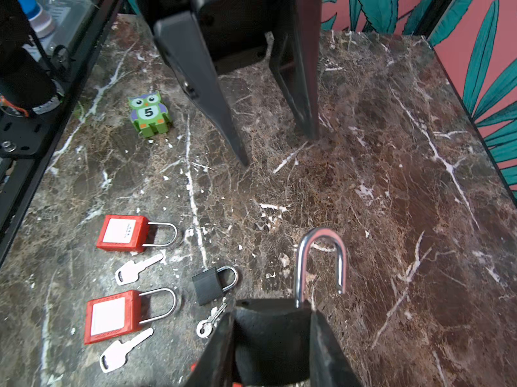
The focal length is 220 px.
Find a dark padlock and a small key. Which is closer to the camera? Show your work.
Dark padlock: pixel (208, 289), depth ≈ 25.0 cm
Small key: pixel (114, 355), depth ≈ 22.6 cm
Depths: 22.6 < 25.0
Closer: small key
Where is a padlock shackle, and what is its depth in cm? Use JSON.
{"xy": [299, 291], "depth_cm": 9.5}
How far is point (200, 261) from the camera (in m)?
0.273
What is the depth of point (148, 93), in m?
0.355
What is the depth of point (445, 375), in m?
0.244
